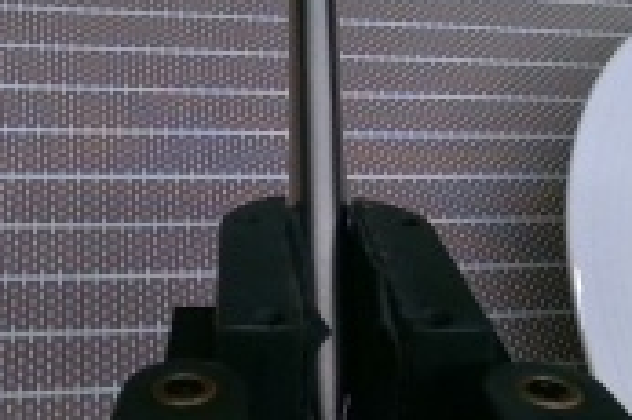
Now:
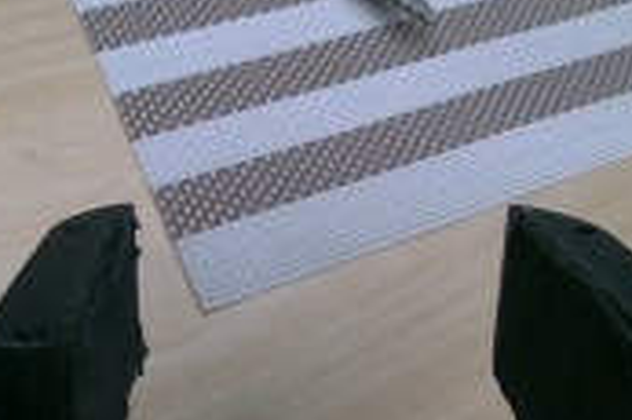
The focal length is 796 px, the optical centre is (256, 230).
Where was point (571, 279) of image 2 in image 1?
on the gripper
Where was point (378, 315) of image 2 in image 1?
out of view
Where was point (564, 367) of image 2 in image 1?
on the gripper
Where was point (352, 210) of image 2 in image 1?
out of view
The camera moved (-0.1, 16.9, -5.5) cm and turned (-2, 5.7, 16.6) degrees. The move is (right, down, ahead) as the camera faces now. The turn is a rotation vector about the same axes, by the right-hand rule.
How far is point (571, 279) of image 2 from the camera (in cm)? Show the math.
Same point in image 1: it moves with the camera, so can't triangulate
Depth by eye: about 8.3 cm
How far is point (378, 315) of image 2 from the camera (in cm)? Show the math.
Same point in image 1: out of view, so can't triangulate
Depth by eye: about 14.4 cm
